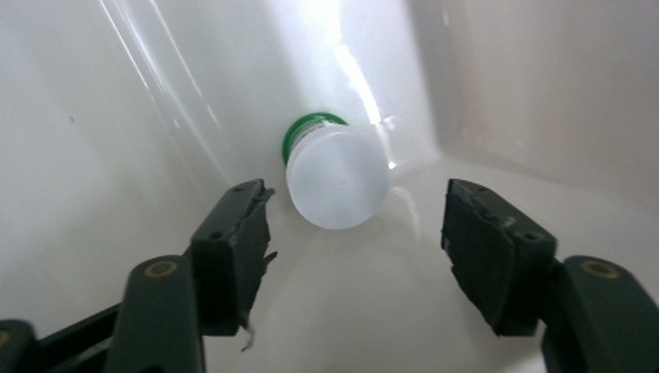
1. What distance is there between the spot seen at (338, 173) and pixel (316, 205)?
0.6 inches
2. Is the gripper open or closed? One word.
Open
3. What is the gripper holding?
Nothing
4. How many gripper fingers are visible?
There are two gripper fingers visible.
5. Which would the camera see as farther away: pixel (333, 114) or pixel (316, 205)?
pixel (333, 114)
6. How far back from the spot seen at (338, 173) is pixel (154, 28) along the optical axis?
0.9 inches
